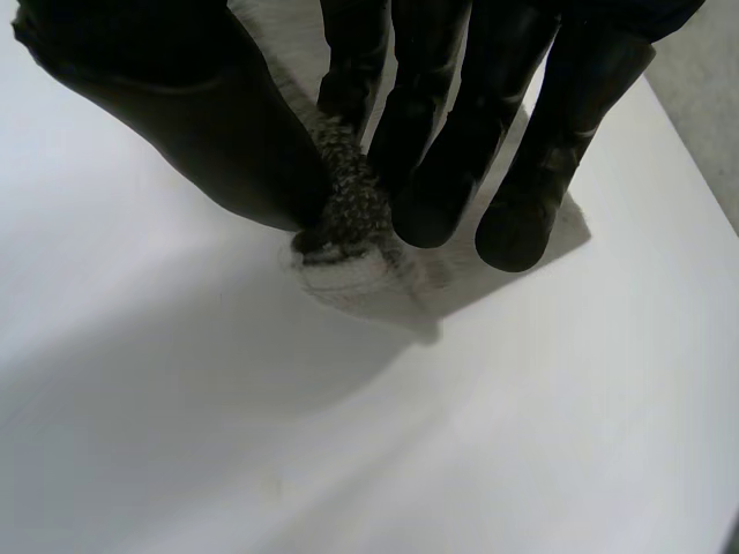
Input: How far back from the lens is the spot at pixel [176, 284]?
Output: 21.7 centimeters
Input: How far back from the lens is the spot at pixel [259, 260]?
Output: 23.9 centimeters
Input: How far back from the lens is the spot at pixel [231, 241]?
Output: 23.4 centimeters
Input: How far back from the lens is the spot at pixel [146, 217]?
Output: 21.8 centimeters
